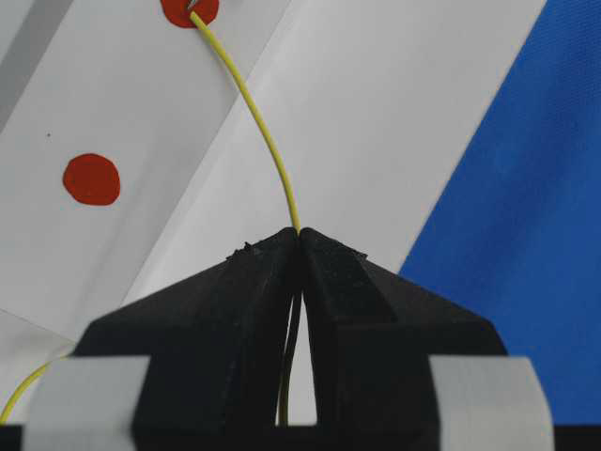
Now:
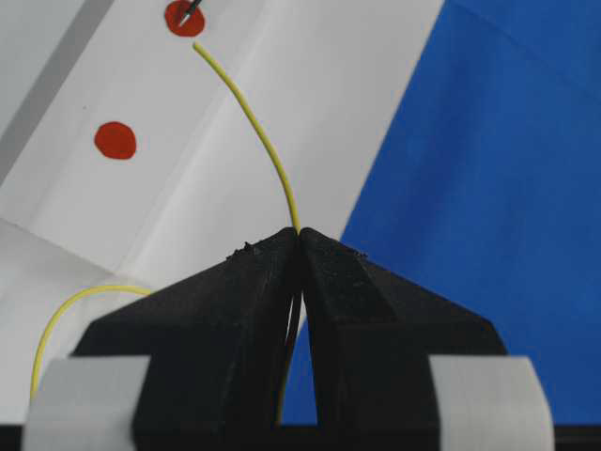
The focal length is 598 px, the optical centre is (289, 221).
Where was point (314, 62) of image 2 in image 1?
[378, 43]
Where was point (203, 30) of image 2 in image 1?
[215, 17]
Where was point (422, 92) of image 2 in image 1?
[526, 80]
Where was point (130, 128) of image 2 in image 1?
[111, 162]
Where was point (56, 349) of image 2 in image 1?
hidden
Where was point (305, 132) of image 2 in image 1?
[358, 144]
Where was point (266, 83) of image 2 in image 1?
[308, 75]
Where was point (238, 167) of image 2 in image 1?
[264, 192]
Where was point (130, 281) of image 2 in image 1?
hidden
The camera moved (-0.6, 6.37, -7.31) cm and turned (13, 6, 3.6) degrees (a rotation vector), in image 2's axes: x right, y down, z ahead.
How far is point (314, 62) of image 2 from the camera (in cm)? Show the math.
Same point in image 1: (378, 43)
Lens distortion: small
Corrected for the turn = (378, 43) rotated by (-13, -6, -3.6) degrees = (306, 182)
Shift in y = 182 - 62 = 120 px
Pixels from centre = 182 - 221 = -39 px
Depth = (focal length · move down - pixels from centre · move ahead) / shift = (598 · 6.37 - (-39) · (-7.31)) / 120 = (3809.26 - 285.09) / 120 = 3524.17 / 120 = 29.4 cm
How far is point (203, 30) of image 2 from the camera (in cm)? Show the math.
Same point in image 1: (215, 17)
Lens distortion: small
Corrected for the turn = (215, 17) rotated by (-13, -6, -3.6) degrees = (147, 164)
Shift in y = 164 - 30 = 134 px
Pixels from centre = 164 - 221 = -57 px
Depth = (focal length · move down - pixels from centre · move ahead) / shift = (598 · 6.37 - (-57) · (-7.31)) / 134 = (3809.26 - 416.67) / 134 = 3392.59 / 134 = 25.3 cm
